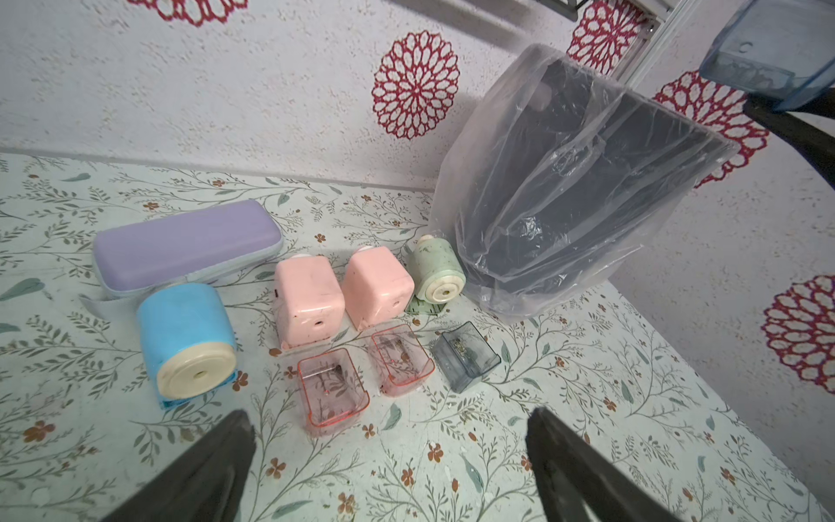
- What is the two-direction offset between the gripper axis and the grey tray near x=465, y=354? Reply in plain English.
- The alignment correction needed for the grey tray near x=465, y=354 in the tool frame is 83 mm to the right and 173 mm down.
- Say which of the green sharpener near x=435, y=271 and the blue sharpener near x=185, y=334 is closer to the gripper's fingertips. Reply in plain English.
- For the green sharpener near x=435, y=271 versus the blue sharpener near x=185, y=334, the item nearer the tool tip is the blue sharpener.
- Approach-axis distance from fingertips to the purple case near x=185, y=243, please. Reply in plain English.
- In the pointing direction, the distance still to close between the jaws and the purple case is 204 mm.
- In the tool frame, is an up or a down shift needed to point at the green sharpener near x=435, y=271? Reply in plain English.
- For pointing at the green sharpener near x=435, y=271, the required vertical shift in the end effector's frame is down.
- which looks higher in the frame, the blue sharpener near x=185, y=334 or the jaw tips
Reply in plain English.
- In the frame, the blue sharpener near x=185, y=334 appears higher than the jaw tips.
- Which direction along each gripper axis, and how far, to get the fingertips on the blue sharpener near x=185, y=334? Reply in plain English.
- Measured from the fingertips in the gripper's own frame, the blue sharpener near x=185, y=334 lies 143 mm to the left, 44 mm down and 92 mm forward.
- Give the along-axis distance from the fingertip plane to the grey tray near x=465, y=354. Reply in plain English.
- The forward distance from the fingertips along the approach axis to the grey tray is 208 mm.
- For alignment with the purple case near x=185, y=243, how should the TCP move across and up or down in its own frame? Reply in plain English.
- Aligning the claw with the purple case near x=185, y=243 in the gripper's frame takes 211 mm to the left and 31 mm down.
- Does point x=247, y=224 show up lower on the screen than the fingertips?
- No.
